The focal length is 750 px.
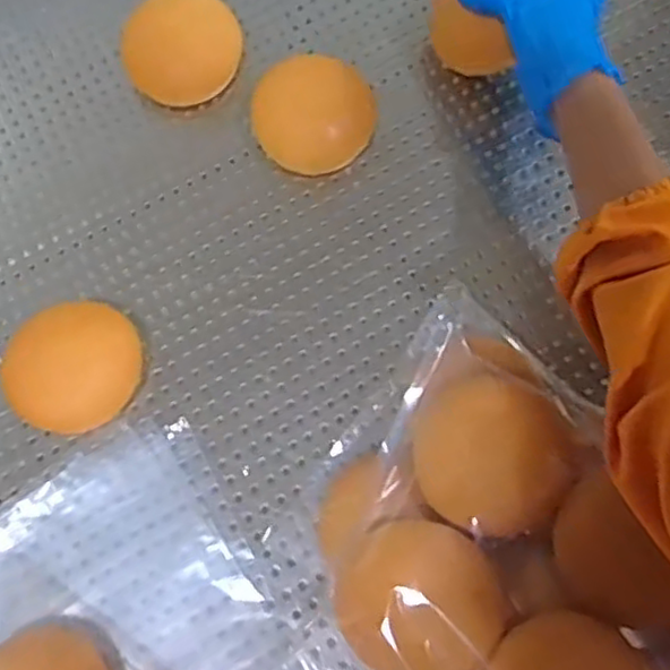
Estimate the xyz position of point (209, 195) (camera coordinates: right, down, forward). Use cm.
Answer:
(-10.2, -11.4, 60.3)

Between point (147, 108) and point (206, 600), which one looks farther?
point (147, 108)

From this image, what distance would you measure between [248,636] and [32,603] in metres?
0.153

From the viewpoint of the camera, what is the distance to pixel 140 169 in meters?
0.609

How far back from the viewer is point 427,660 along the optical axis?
17.65 inches

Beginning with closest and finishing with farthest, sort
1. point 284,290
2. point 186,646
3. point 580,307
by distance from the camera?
point 580,307, point 186,646, point 284,290

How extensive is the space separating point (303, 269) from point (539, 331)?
0.600 feet

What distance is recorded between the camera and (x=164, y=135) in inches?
24.20

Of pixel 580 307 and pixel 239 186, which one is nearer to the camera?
pixel 580 307

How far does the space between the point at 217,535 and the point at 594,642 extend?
252 millimetres

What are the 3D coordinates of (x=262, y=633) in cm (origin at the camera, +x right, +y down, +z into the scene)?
(-5.1, 20.4, 52.8)

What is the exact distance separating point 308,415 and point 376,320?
8.8 cm

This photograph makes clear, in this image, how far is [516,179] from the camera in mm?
601

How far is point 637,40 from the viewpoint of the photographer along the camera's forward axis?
643mm

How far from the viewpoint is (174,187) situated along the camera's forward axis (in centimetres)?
60.5

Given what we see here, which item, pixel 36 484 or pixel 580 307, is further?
pixel 36 484

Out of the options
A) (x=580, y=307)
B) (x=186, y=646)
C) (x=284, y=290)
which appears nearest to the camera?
(x=580, y=307)

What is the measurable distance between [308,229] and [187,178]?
0.110 m

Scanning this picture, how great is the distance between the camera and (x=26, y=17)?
638 millimetres

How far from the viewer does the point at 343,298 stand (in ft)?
1.913

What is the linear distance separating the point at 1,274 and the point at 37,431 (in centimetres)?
13.4

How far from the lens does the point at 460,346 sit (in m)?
0.500

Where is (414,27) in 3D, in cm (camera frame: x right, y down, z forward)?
(6.6, -25.7, 62.2)
